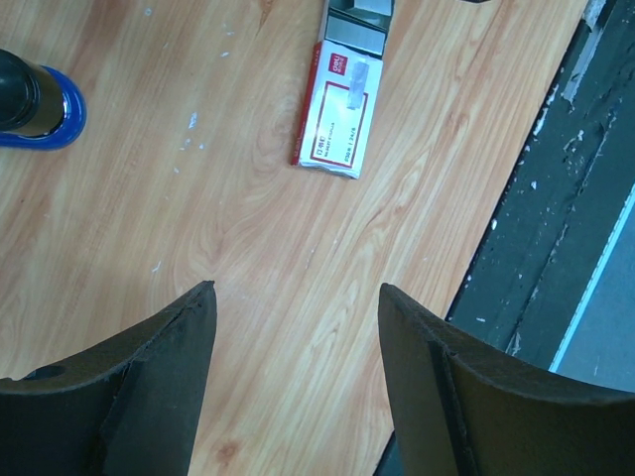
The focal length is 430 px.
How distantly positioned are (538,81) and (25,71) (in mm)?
307

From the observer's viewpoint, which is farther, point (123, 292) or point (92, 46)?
point (123, 292)

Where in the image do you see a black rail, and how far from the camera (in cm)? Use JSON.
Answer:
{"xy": [567, 198], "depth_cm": 33.2}

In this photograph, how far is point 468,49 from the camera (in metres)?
0.278

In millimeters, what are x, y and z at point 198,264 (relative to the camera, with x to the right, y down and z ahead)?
(-65, 15, 234)

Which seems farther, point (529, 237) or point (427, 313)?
point (529, 237)

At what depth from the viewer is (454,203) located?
0.972 ft

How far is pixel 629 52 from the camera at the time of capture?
330mm

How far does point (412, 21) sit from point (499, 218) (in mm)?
148

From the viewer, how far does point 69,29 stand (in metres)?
0.191

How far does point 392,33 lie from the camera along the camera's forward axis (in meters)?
0.255

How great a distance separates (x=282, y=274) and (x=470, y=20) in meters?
0.200

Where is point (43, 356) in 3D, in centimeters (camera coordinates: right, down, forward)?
(-14.0, 6.0, 21.1)

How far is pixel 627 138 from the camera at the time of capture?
13.61 inches

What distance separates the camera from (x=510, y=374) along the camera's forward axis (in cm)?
7.6

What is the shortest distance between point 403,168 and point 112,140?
0.169 meters

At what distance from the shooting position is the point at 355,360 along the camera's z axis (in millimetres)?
287

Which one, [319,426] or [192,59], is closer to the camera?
[192,59]
